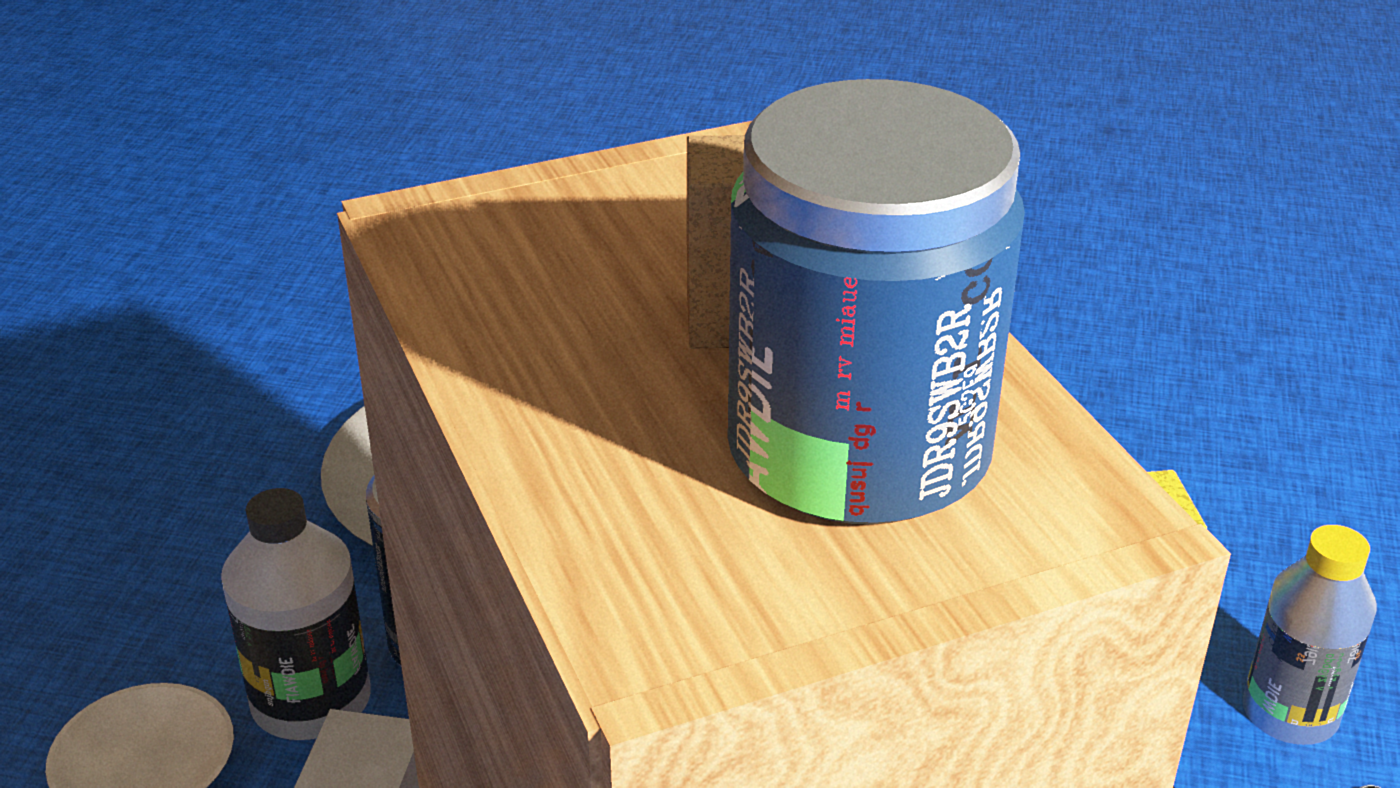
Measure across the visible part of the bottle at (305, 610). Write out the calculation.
Actual size ≈ 6.7 cm
Edges: (231, 625), (356, 601)
Apparent size = √((356 - 231)² + (625 - 601)²) = 127 px
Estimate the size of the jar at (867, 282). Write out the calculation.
Actual size ≈ 12.8 cm
Edges: (836, 521), (894, 80)
Apparent size = √((894 - 836)² + (521 - 80)²) = 445 px
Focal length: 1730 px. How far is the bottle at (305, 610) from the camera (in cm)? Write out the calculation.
Distance = focal length × actual size / apparent size = 1730 × 6.7 / 127 = 91.3 cm
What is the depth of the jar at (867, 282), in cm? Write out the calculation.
Distance = focal length × actual size / apparent size = 1730 × 12.8 / 445 = 49.8 cm
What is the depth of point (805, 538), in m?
0.505
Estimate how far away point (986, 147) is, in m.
0.468
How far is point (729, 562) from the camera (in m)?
0.497
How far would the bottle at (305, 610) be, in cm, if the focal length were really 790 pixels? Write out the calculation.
Distance = focal length × actual size / apparent size = 790 × 6.7 / 127 = 41.7 cm
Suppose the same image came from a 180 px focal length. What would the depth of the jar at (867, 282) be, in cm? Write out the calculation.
Distance = focal length × actual size / apparent size = 180 × 12.8 / 445 = 5.2 cm
